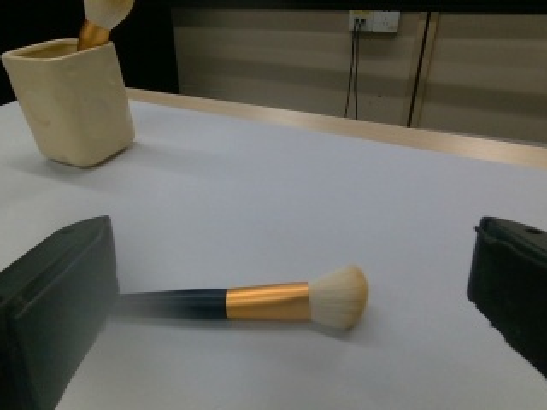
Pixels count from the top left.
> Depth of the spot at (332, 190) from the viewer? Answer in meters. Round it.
0.32 meters
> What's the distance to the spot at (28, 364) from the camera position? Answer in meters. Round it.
0.06 meters
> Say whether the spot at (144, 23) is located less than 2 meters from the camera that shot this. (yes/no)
yes
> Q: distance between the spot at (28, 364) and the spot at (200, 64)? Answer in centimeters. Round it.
173 centimeters
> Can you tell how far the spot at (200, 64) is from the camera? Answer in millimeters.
1634 millimeters
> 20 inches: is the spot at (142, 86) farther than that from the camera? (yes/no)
yes
